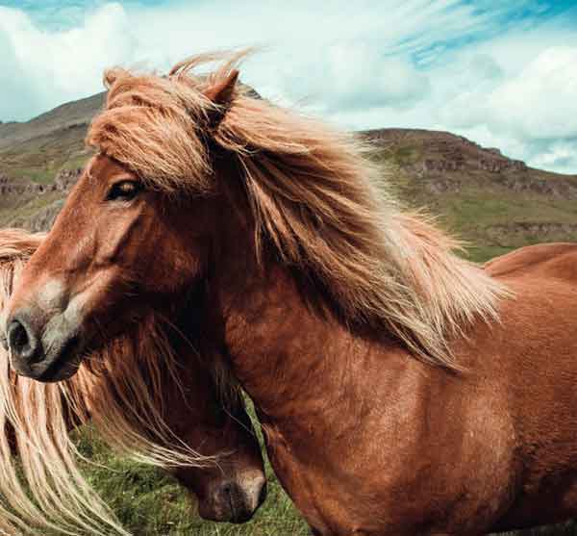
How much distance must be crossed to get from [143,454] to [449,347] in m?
1.64

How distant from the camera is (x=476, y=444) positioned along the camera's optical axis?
254cm

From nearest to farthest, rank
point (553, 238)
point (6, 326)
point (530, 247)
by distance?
point (6, 326) → point (530, 247) → point (553, 238)

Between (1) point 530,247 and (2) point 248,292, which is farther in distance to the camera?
(1) point 530,247

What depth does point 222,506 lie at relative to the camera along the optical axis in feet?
10.3

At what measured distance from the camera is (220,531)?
13.9 feet

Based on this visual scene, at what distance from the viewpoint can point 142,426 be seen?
10.2 feet

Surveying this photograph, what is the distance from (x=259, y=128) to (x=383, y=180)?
26.3 inches

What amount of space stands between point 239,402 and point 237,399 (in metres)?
0.05

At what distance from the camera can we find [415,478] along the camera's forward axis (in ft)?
7.98

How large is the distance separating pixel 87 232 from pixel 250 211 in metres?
0.68

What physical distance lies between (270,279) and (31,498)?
2424 millimetres

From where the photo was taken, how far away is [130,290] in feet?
7.47

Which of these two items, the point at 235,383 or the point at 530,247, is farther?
the point at 530,247

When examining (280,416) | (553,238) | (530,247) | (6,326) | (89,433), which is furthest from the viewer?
(553,238)

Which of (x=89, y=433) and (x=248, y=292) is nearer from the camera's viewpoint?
(x=248, y=292)

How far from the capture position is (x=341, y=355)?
2627mm

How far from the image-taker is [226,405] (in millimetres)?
3158

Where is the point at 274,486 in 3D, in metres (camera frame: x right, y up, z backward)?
(-0.12, -1.81, -4.93)

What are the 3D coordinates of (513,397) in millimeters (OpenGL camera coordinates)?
(1007, -582, -2666)

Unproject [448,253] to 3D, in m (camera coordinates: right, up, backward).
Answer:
(0.82, 0.07, -3.04)

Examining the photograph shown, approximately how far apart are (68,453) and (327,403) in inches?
56.6

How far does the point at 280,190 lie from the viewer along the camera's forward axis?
2488 mm
